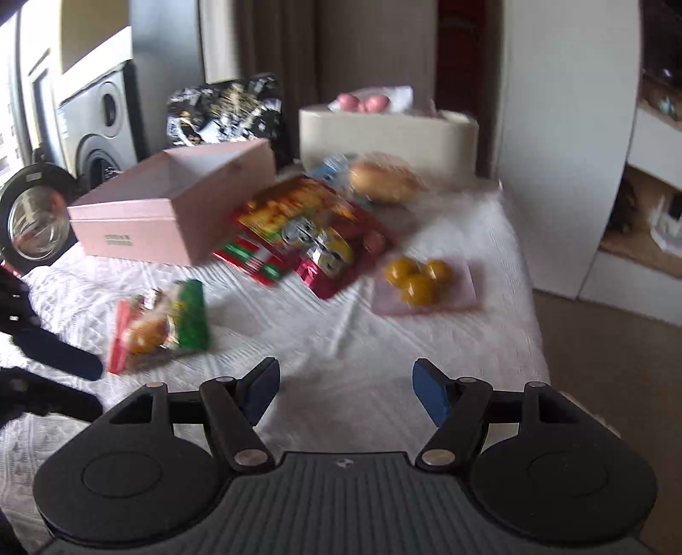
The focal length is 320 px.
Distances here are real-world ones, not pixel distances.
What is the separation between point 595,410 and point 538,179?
71.8 centimetres

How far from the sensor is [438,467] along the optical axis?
5.4 cm

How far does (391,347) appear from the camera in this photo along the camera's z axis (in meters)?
0.191

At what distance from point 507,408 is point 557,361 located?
964 mm

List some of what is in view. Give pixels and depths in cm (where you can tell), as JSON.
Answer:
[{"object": "white tablecloth", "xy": [384, 342], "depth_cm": 19.4}, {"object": "cabinet", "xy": [554, 150], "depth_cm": 73.1}, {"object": "window", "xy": [11, 86]}]

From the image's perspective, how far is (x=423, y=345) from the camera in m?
0.191

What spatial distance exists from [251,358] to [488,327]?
0.510 feet

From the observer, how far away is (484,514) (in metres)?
0.040

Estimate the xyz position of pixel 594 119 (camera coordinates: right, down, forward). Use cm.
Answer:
(72.4, -49.3, 60.9)

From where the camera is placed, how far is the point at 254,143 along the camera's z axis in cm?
36.7

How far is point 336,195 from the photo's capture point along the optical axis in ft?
0.942

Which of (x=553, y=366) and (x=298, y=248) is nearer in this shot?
(x=298, y=248)

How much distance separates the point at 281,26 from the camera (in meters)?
0.505

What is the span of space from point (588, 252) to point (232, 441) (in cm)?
118.2

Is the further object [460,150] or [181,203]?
[460,150]

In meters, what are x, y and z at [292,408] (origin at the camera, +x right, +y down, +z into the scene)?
(-0.027, 0.060, 0.151)

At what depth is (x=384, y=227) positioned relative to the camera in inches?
11.09

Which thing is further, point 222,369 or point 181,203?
point 181,203
